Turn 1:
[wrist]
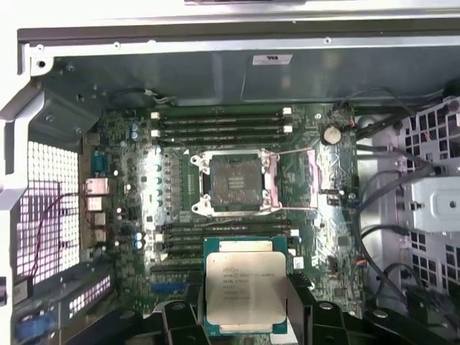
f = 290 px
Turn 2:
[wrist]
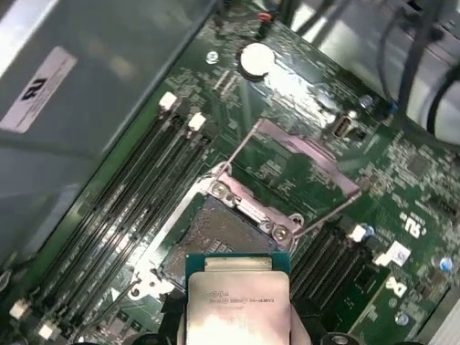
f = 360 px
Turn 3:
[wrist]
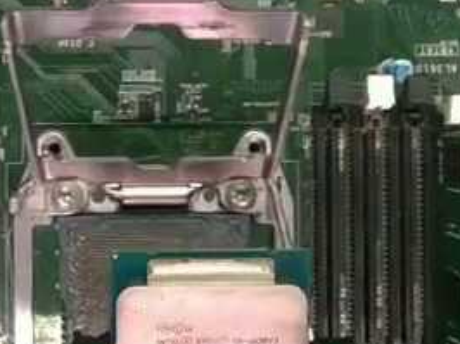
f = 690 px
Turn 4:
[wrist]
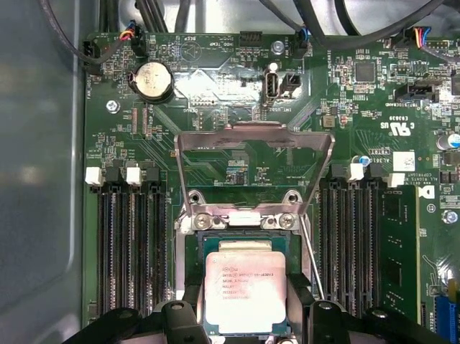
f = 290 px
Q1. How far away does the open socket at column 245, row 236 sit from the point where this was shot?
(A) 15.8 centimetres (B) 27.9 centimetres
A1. A

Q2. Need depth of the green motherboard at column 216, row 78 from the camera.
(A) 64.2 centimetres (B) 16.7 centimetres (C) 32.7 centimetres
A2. B

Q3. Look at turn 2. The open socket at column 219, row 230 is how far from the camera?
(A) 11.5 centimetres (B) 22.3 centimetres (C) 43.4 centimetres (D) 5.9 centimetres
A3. B

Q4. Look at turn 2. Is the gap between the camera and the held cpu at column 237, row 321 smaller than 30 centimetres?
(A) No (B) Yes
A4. B

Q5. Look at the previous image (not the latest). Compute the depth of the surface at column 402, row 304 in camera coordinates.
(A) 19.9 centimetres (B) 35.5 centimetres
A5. A

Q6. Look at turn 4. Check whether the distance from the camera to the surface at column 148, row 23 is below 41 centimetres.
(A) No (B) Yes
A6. B

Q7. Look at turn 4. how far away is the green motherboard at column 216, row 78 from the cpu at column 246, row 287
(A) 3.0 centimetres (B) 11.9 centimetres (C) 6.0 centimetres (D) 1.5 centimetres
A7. B

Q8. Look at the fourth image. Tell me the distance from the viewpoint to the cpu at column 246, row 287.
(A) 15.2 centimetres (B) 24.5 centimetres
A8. A

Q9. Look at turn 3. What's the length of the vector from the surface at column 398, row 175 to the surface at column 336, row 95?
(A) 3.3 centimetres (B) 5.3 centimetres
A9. A

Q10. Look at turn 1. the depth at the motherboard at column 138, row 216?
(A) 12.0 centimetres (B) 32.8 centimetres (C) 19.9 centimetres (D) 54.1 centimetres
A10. B

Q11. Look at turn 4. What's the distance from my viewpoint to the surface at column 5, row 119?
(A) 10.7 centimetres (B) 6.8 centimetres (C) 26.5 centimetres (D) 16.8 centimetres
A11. A

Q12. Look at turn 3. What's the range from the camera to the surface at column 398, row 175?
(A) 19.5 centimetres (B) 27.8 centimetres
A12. A

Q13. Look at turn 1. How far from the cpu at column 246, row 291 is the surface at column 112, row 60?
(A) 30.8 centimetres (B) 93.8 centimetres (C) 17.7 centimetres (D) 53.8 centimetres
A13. C

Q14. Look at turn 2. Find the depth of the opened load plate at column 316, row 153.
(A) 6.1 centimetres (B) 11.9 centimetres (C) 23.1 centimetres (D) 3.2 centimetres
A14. C

